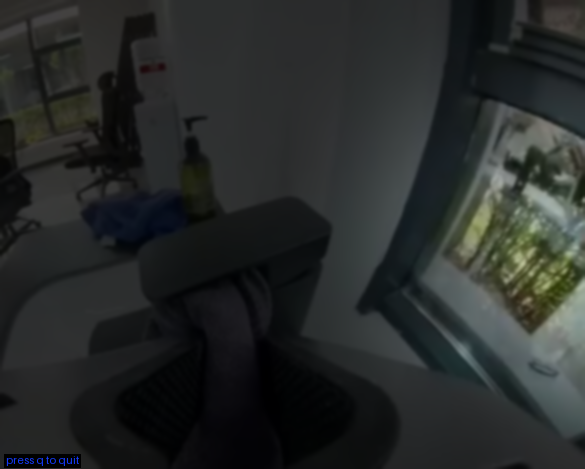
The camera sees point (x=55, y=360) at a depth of 6.8 inches.
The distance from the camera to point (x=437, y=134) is 14.3 inches.
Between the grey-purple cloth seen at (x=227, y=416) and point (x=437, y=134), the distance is 18.4 inches.
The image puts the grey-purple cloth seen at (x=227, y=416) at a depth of 3.5 inches.
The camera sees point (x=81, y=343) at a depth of 8.0 inches.
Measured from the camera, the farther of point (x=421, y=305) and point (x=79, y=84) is point (x=79, y=84).
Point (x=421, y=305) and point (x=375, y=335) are 6.5 inches apart.
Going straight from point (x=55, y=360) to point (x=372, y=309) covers 28.2 inches.
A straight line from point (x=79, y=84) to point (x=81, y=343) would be 170.9 inches long.
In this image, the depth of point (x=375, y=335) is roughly 24.1 inches.
